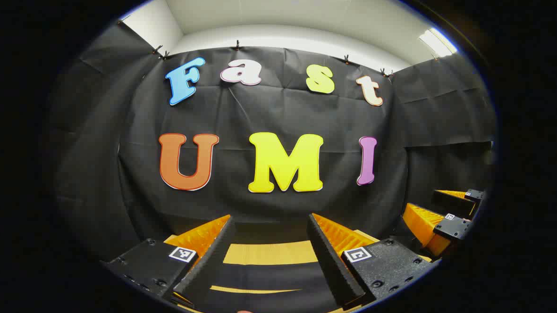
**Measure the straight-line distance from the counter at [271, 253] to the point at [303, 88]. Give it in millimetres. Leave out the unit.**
869

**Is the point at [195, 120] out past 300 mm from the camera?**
Yes

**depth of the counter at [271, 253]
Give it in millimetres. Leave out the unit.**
553

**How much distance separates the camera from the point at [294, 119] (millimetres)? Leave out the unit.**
616

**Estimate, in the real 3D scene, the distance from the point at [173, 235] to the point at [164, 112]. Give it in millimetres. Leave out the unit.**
711

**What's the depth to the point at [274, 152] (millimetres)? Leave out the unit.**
598

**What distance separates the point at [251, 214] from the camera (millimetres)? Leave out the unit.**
587

